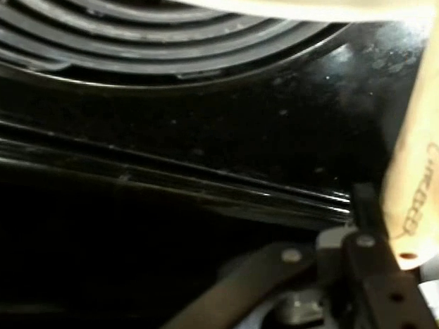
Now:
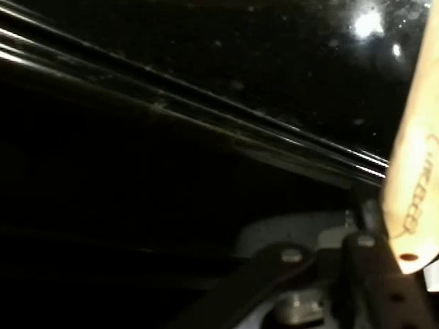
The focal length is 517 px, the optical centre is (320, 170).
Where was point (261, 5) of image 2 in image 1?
[210, 91]
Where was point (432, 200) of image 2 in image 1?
moved
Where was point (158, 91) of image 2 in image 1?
[122, 165]
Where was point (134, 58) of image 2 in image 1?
[97, 140]
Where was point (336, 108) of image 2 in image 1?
[296, 160]
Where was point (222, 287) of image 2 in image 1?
on the gripper
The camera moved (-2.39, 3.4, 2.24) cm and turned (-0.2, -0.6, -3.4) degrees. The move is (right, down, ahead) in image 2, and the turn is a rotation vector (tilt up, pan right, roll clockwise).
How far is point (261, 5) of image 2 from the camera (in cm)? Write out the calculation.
In image 1: (210, 91)
Lens distortion: small
Without the rotation = (210, 91) rotated by (0.2, 0.6, 3.4) degrees = (221, 83)
Parallax in y = 83 - 5 = 78 px
Pixels from centre = 83 - 170 = -87 px
Depth = (focal length * move down - pixels from centre * move ahead) / parallax = (517 * 3.4 - (-87) * 2.24) / 78 = (1757.8 - (-194.88)) / 78 = 1952.68 / 78 = 25.0 cm
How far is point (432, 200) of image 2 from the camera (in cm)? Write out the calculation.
In image 1: it moved, so can't triangulate
Estimated depth: about 14.8 cm
